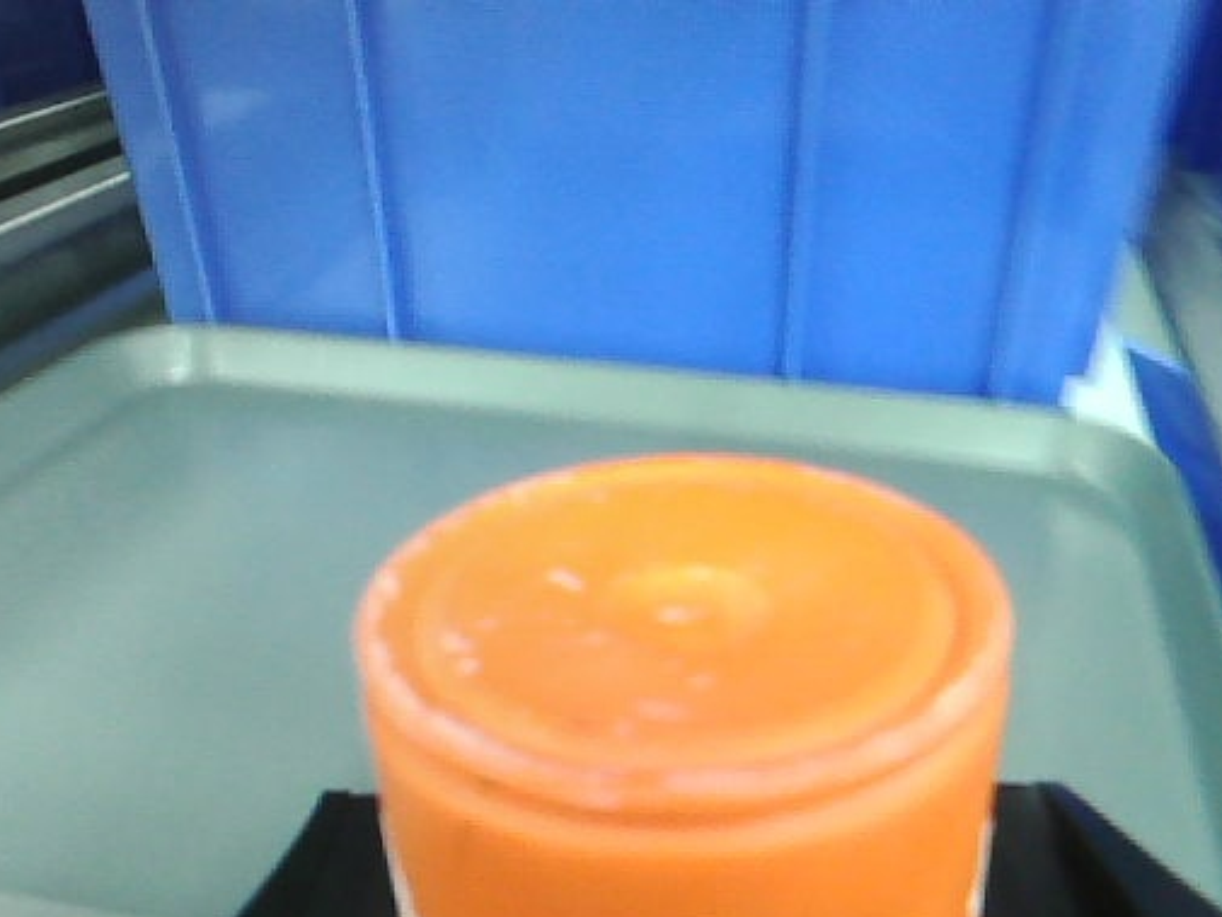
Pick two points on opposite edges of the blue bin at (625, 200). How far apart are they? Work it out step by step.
Actual size ≈ 32.6 cm
Edge pixels: (141, 200), (1143, 200)
Size in pixels = 1143 - 141 = 1002 px
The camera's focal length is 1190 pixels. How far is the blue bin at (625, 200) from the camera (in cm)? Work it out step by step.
Distance from the camera = focal length · actual size / size in pixels = 1190 · 32.6 / 1002 = 38.7 cm
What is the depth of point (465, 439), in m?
0.391
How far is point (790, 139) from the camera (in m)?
0.365
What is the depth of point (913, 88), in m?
0.351
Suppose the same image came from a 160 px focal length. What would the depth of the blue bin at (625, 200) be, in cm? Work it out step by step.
Distance from the camera = focal length · actual size / size in pixels = 160 · 32.6 / 1002 = 5.2 cm
